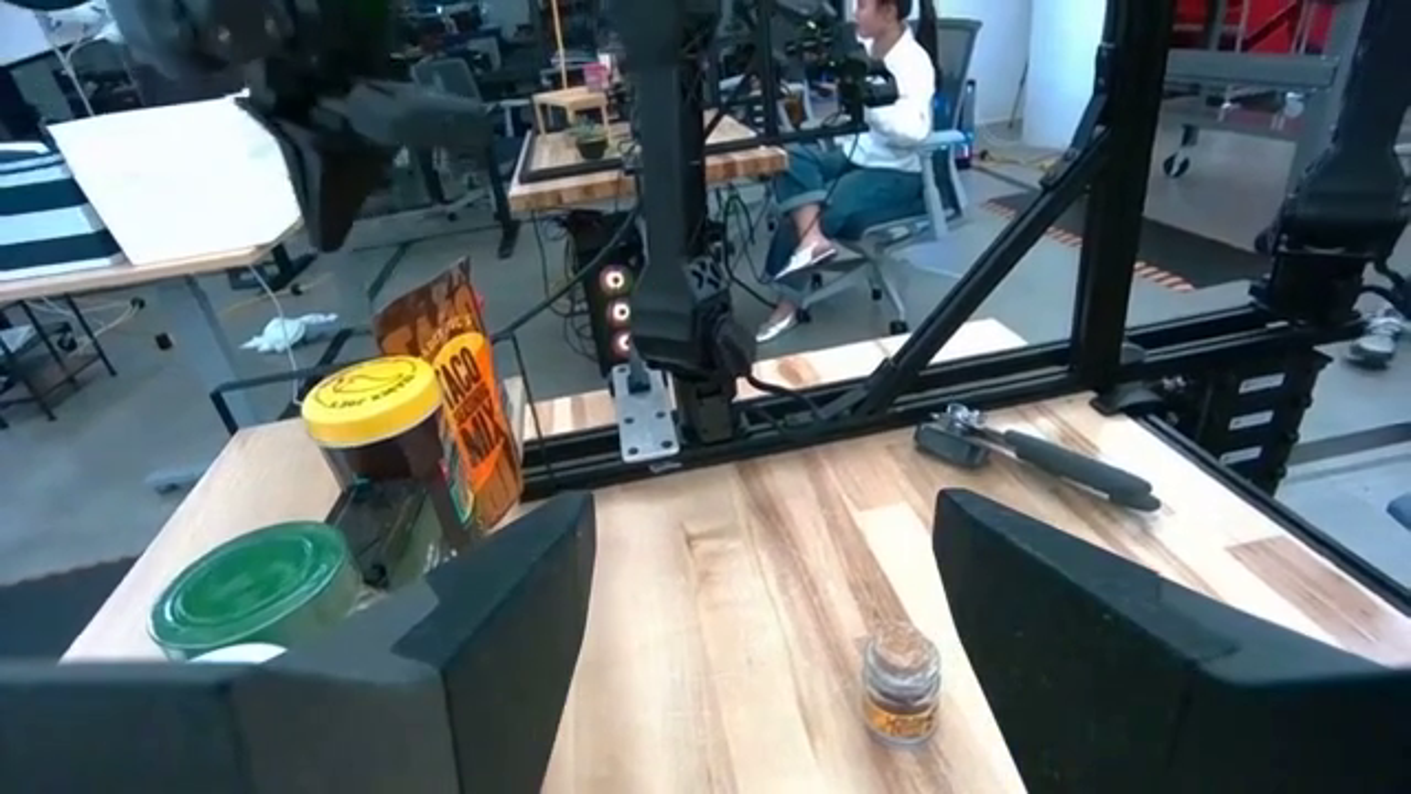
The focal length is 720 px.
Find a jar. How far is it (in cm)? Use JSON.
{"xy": [898, 658], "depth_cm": 36.8}
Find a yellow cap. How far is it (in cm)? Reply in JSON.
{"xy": [375, 398], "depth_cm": 26.1}
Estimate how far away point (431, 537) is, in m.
0.254
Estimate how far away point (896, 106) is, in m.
2.052
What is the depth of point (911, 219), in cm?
250.0
